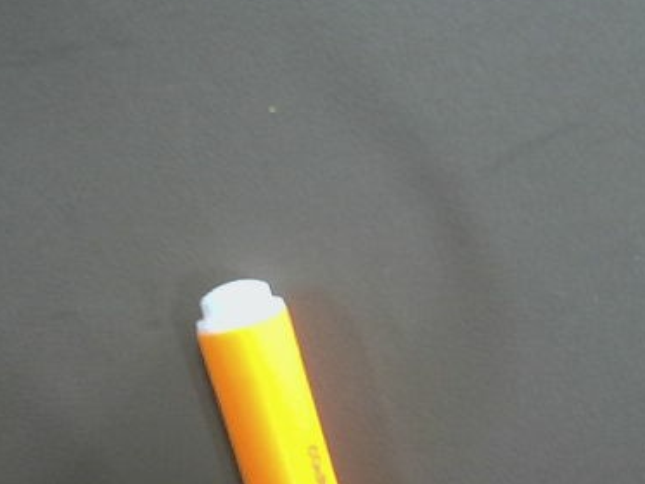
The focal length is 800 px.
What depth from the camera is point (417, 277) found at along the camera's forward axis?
0.473 ft

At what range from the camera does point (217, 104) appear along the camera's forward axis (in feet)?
0.47

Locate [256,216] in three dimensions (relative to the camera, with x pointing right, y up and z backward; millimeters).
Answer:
(-12, 4, -143)

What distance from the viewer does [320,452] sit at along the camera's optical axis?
0.14 m

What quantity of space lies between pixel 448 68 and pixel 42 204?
75 mm

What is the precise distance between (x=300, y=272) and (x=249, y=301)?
0.043 feet

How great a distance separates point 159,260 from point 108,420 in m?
0.03

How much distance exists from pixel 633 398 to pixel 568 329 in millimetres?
18

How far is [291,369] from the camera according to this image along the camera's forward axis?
0.443ft

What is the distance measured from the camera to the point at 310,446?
13.5 cm

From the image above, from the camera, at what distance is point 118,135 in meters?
0.14

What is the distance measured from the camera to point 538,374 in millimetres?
145

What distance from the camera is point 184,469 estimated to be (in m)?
0.15

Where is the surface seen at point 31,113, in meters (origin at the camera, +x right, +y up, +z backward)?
(-0.051, 0.022, -0.142)

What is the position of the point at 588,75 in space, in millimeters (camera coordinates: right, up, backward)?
(47, 29, -142)

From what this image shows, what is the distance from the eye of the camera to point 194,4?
0.14m

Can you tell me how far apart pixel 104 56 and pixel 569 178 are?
84 mm

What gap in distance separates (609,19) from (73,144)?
9.6 centimetres
